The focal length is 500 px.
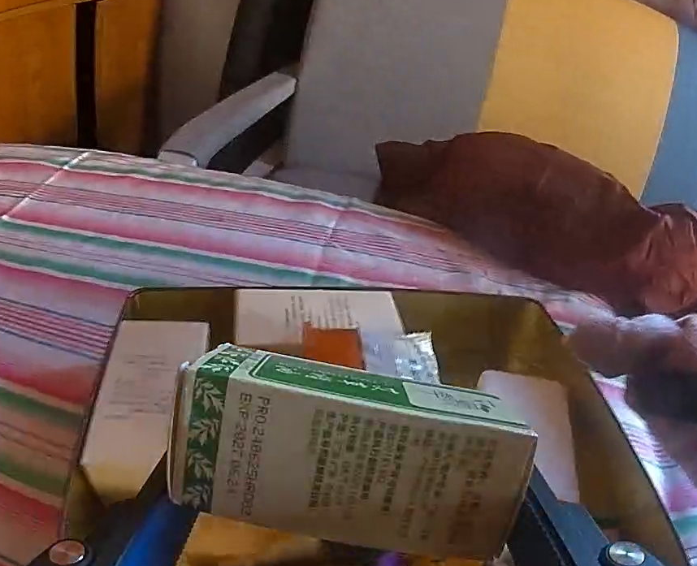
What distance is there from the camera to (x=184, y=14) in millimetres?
1160

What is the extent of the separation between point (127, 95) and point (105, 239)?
0.91 metres

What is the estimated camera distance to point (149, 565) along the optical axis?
7.7 cm

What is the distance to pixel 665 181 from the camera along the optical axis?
0.88m

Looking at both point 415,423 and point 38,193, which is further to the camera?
point 38,193

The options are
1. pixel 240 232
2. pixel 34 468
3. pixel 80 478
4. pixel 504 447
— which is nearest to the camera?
pixel 504 447

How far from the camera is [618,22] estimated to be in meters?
0.79

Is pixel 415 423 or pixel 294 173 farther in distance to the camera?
pixel 294 173

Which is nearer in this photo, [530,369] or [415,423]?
[415,423]

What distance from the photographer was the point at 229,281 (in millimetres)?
381

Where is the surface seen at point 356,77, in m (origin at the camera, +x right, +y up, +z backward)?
(0.016, 0.411, -0.938)

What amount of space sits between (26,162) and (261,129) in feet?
1.99

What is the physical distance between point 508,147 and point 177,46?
1.06m

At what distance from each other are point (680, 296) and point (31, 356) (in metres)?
0.56

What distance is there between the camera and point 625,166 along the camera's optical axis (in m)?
0.89

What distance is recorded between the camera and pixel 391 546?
85 millimetres

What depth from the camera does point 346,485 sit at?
0.09 meters

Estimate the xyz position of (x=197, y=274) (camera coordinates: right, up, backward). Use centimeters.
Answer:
(-11.8, 0.7, -38.1)

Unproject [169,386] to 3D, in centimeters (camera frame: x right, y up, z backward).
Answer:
(-8.5, -4.8, -22.1)

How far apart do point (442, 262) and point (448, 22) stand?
65.5 centimetres

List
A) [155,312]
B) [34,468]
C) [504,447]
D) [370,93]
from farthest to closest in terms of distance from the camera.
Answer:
[370,93]
[155,312]
[34,468]
[504,447]

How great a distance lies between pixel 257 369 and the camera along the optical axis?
0.10 m

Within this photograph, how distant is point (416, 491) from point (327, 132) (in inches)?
38.43
